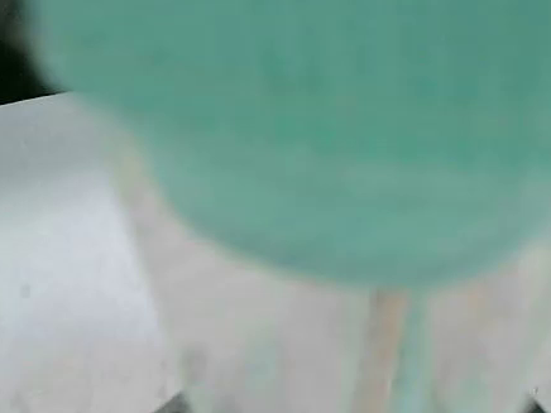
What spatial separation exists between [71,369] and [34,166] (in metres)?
0.157

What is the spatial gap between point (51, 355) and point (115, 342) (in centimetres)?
2.8

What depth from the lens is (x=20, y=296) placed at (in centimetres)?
29.0

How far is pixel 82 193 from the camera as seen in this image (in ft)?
1.128

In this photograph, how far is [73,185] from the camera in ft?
1.149

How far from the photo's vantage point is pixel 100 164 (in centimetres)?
36.1

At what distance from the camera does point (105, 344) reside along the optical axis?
0.264m

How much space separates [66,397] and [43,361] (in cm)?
2.3

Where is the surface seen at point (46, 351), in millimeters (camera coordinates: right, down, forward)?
(-104, 66, 264)

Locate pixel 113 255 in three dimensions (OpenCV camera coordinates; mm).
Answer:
(-85, 26, 305)

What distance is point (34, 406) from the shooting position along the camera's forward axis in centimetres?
24.4

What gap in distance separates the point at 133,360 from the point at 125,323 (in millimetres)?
21

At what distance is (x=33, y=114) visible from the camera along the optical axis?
1.342 feet

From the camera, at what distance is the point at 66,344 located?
266mm
